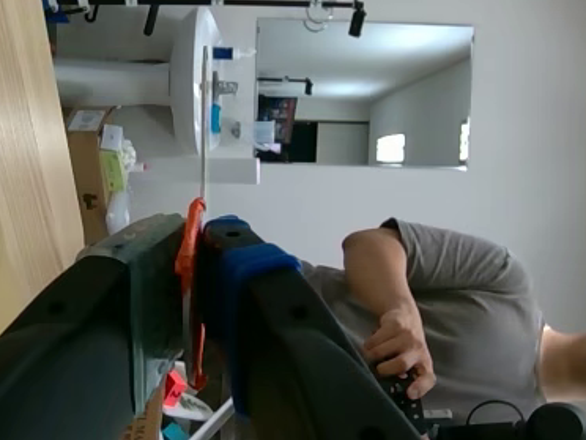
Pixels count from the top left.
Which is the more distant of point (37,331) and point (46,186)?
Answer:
point (46,186)
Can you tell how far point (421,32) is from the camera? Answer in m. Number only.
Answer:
2.62
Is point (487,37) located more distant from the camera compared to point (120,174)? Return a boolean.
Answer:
True
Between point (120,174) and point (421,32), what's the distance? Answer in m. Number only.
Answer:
1.41
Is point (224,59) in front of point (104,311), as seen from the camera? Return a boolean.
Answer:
False
